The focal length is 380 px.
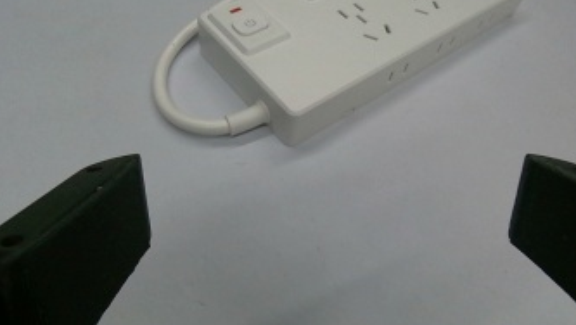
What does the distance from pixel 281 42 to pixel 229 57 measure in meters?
0.028

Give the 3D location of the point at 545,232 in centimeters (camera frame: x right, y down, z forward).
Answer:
(5.7, 1.5, 8.0)

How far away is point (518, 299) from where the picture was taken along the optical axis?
0.513ft

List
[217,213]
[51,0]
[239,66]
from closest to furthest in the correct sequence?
[217,213] → [239,66] → [51,0]

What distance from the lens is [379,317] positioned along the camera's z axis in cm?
14.9

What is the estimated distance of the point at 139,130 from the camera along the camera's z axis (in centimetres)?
19.0

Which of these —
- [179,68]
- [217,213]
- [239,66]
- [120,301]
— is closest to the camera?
[120,301]

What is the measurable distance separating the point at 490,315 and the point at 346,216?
0.237 feet

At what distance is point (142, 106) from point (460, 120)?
0.174 metres

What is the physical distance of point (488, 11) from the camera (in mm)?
232

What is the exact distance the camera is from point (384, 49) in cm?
20.0

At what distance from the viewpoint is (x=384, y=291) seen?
0.508ft

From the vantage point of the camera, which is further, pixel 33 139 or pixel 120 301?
pixel 33 139

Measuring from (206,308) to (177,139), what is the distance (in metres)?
0.083

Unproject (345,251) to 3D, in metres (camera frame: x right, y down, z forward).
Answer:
(0.025, 0.039, 0.163)

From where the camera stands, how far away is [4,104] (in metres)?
0.193

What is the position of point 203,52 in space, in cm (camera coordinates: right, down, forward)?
(-4.8, -6.3, 21.7)

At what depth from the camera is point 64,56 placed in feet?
0.700

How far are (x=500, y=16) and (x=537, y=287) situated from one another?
0.185m

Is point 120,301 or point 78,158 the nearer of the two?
point 120,301

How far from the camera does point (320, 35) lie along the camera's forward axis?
0.661 ft

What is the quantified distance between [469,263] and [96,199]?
0.502 feet

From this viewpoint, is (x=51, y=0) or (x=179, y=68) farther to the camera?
(x=51, y=0)
